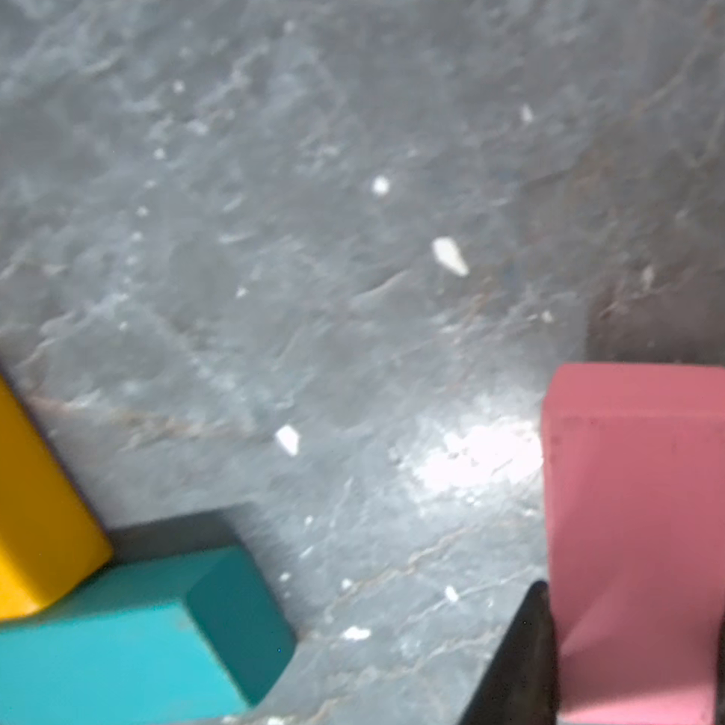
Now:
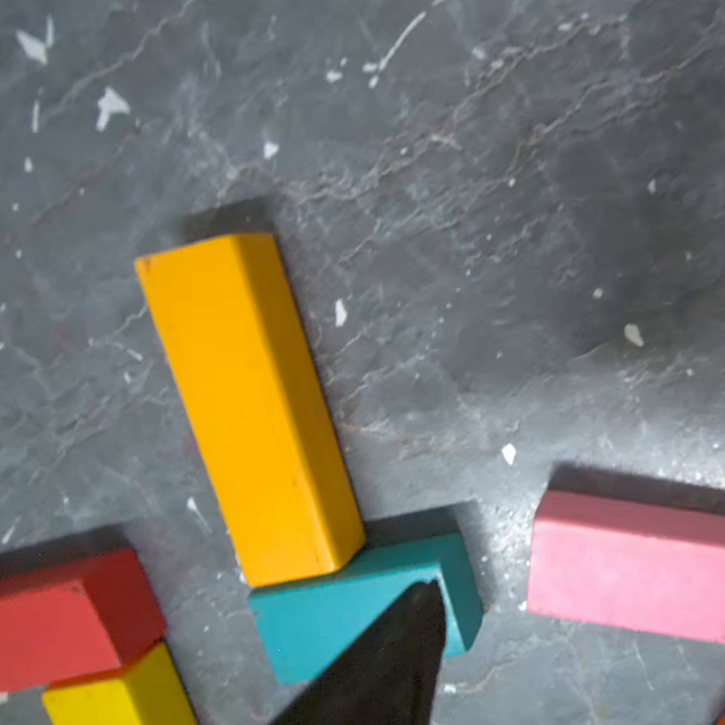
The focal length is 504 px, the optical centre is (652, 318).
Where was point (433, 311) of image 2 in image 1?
[121, 221]
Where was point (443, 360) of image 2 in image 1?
[157, 301]
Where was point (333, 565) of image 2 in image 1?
[34, 603]
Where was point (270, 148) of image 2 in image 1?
out of view
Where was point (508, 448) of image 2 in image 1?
[286, 432]
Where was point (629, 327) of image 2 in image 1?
[441, 244]
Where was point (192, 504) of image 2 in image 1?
out of view
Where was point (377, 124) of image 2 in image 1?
out of view
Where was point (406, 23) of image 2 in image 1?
out of view
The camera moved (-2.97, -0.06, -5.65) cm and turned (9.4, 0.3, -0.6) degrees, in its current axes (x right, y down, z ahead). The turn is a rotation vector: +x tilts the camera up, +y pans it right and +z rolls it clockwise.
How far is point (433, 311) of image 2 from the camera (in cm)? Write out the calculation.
Same point in image 1: (121, 221)
Lens distortion: small
Without the rotation = (121, 221) rotated by (-9.4, -0.3, 0.6) degrees = (126, 299)
Parallax in x = 126 - 433 = -307 px
Pixels from centre = 126 - 652 = -526 px
Depth = (focal length * move right - pixels from centre * move ahead) / parallax = (504 * (-2.97) - (-526) * (-5.65)) / (-307) = (-1496.88 - 2971.9) / (-307) = -4468.78 / (-307) = 14.6 cm
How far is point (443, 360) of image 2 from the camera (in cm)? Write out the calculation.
Same point in image 1: (157, 301)
Lens distortion: small
Without the rotation = (157, 301) rotated by (-9.4, -0.3, 0.6) degrees = (148, 379)
Parallax in x = 148 - 443 = -295 px
Pixels from centre = 148 - 652 = -504 px
Depth = (focal length * move right - pixels from centre * move ahead) / parallax = (504 * (-2.97) - (-504) * (-5.65)) / (-295) = (-1496.88 - 2847.6) / (-295) = -4344.48 / (-295) = 14.7 cm
